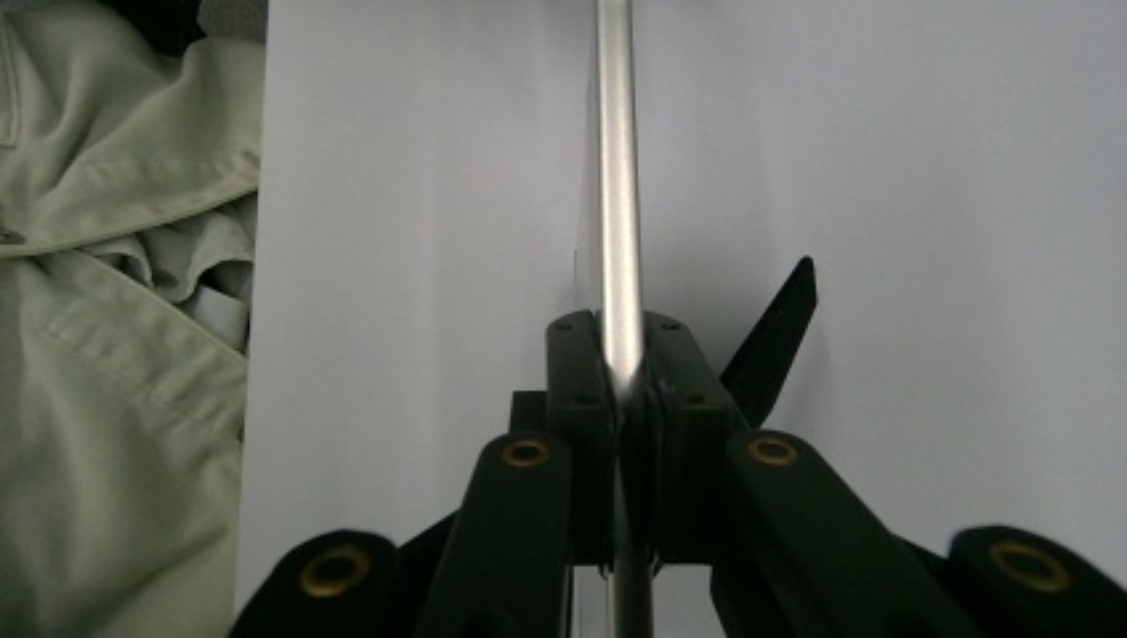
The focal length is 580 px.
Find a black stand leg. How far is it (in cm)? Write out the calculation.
Location: (772, 341)
Edge pixels: (754, 328), (797, 350)
Apparent span = √((797 − 754)² + (350 − 328)²) = 48 px
Actual span ≈ 2.0 cm
Depth = focal length × actual span ÷ apparent span = 580 × 2.0 ÷ 48 = 24.2 cm
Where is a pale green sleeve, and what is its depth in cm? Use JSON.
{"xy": [107, 330], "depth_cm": 28.0}
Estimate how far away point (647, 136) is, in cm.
27.1
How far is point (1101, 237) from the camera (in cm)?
24.3
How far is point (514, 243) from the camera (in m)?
0.270
